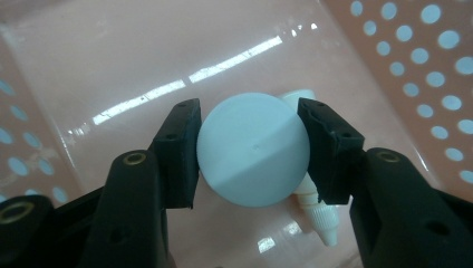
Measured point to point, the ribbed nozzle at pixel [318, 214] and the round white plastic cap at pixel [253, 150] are 6.5 cm apart.
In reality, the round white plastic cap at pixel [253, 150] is 4.2 cm wide.
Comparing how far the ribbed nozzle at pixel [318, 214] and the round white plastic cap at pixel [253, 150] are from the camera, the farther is the ribbed nozzle.
